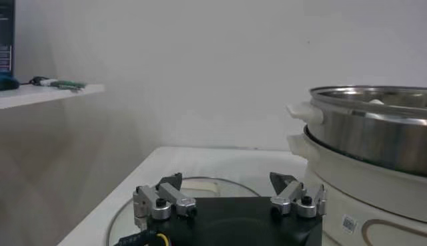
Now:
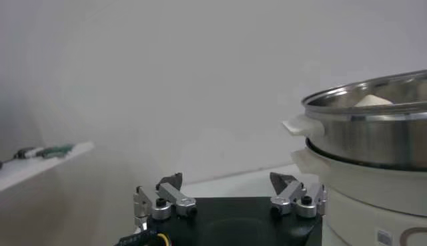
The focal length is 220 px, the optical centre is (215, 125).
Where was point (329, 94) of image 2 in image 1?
[339, 91]
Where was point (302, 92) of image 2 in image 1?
[314, 85]
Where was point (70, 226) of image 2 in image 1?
[68, 160]
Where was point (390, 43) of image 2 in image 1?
[415, 57]
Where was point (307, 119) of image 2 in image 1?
[310, 107]
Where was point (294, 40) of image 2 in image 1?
[321, 31]
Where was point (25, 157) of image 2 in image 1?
[40, 84]
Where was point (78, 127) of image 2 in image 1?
[92, 68]
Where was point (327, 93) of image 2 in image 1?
[337, 90]
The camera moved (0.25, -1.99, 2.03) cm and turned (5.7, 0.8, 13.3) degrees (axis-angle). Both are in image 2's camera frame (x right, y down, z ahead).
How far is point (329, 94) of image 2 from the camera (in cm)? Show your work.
Match in image 1: (339, 91)
Lens distortion: small
With the camera's turn undone = (339, 91) rotated by (-5.7, -0.8, -13.3) degrees = (325, 87)
Parallax in y = 87 - 94 = -7 px, too small to triangulate
Depth ~ 42.9 cm
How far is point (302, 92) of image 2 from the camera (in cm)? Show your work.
Match in image 1: (314, 85)
Lens distortion: small
With the camera's turn undone = (314, 85) rotated by (-5.7, -0.8, -13.3) degrees = (300, 87)
Parallax in y = 87 - 92 = -5 px, too small to triangulate
Depth ~ 63.1 cm
